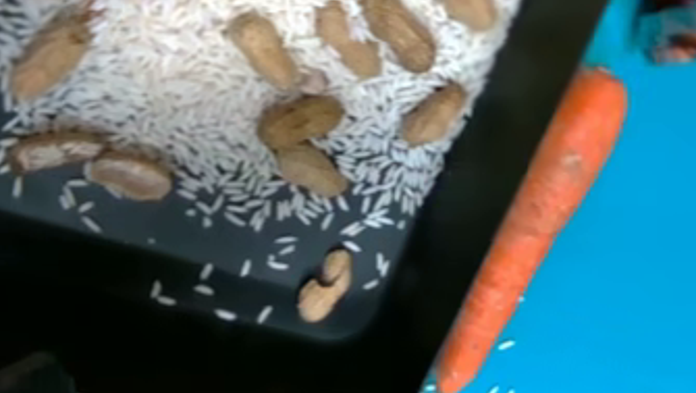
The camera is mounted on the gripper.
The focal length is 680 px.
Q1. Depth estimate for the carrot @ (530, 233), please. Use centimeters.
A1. Roughly 21 centimeters

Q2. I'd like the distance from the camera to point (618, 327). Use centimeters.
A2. Roughly 26 centimeters

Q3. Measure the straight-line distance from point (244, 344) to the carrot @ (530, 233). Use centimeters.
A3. Roughly 11 centimeters

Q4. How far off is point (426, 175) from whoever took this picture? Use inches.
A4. Roughly 9 inches

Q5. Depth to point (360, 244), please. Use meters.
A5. Roughly 0.23 meters

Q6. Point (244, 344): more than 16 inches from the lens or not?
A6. No

